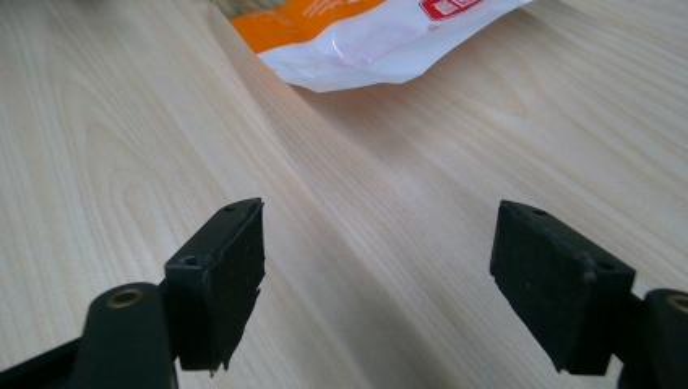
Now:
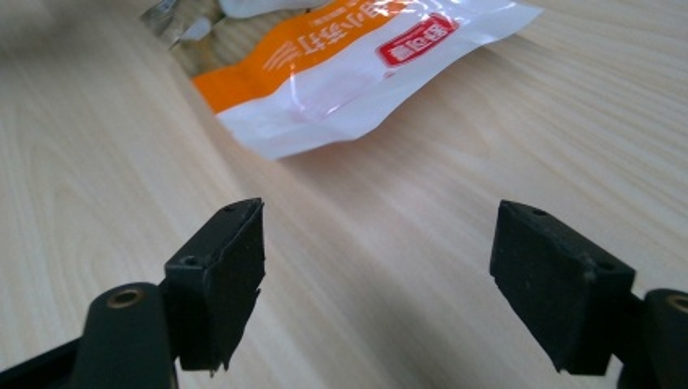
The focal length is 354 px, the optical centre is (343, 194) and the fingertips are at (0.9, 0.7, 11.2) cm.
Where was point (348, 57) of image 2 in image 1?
[391, 8]
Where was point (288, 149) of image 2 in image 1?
[331, 87]
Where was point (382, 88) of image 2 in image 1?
[425, 39]
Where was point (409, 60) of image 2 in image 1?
[453, 15]
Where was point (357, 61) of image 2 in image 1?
[400, 13]
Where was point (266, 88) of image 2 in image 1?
[307, 33]
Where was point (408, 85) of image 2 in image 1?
[451, 37]
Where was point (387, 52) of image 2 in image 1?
[430, 6]
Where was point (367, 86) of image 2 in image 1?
[410, 37]
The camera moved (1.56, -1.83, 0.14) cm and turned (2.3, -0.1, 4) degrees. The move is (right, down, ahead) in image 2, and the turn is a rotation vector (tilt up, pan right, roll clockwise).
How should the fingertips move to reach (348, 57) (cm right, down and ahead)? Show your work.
Match in image 1: (391, 8)
Lens distortion: small
With the camera's turn undone = (391, 8) rotated by (-2.3, 0.1, -4) degrees = (378, 23)
Shift in y = 23 − 57 = -34 px
Pixels from centre = 23 − 194 = -171 px
Depth = (focal length × move down − pixels from centre × move ahead) ÷ shift = (354 × (-1.83) − (-171) × 0.14) ÷ (-34) = (-647.82 − (-23.94)) ÷ (-34) = -623.88 ÷ (-34) = 18.3 cm
Right of the camera = (x − centre x) × depth ÷ focal length = (348 − 343) × 18.3 ÷ 354 = 0.3 cm
Down from the camera = (y − centre y) × depth ÷ focal length = (57 − 194) × 18.3 ÷ 354 = -7.1 cm
Offset = (right, down, depth) − fingertips = (0.3, -7.1, 18.3) − (0.9, 0.7, 11.2) = (-0.6, -7.8, 7.1) cm
Between the fingers? no
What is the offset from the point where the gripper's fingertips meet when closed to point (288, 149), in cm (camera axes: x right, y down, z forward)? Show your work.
Match in image 1: (331, 87)
Lens distortion: small
With the camera's turn undone = (331, 87) rotated by (-2.3, 0.1, -4) degrees = (325, 103)
Shift in y = 103 − 149 = -46 px
Pixels from centre = 103 − 194 = -91 px
Depth = (focal length × move down − pixels from centre × move ahead) ÷ shift = (354 × (-1.83) − (-91) × 0.14) ÷ (-46) = (-647.82 − (-12.74)) ÷ (-46) = -635.08 ÷ (-46) = 13.8 cm
Right of the camera = (x − centre x) × depth ÷ focal length = (288 − 343) × 13.8 ÷ 354 = -2.1 cm
Down from the camera = (y − centre y) × depth ÷ focal length = (149 − 194) × 13.8 ÷ 354 = -1.8 cm
Offset = (right, down, depth) − fingertips = (-2.1, -1.8, 13.8) − (0.9, 0.7, 11.2) = (-3.0, -2.5, 2.6) cm
Between the fingers? no
